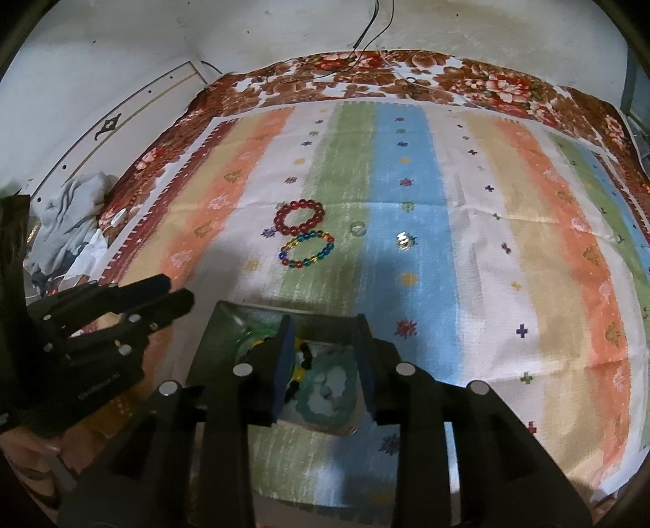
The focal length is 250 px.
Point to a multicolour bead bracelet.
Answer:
(307, 249)

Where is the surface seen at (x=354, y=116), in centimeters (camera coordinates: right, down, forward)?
(6.9, -35.0, 52.2)

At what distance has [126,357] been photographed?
80 millimetres

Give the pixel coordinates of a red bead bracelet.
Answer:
(300, 217)

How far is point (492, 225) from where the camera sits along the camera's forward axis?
0.962 ft

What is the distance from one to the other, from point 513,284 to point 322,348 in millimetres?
240

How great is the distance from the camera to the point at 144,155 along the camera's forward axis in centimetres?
65.9

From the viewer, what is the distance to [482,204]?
31.6cm

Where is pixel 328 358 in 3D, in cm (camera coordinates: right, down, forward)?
(0.3, 9.5, 23.7)

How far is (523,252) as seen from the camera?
26.1 centimetres

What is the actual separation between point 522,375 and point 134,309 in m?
0.34

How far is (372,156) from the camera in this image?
1.376 ft

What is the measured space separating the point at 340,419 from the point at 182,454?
0.19 metres

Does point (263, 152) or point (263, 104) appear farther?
point (263, 104)

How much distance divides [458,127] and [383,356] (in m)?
0.57

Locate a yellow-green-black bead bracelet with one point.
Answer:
(301, 366)

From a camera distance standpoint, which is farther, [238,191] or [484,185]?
[238,191]

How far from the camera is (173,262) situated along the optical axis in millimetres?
347

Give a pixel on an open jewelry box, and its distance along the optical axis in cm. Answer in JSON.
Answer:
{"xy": [219, 337], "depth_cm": 21.8}

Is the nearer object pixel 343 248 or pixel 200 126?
pixel 343 248

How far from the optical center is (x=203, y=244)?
0.36 metres
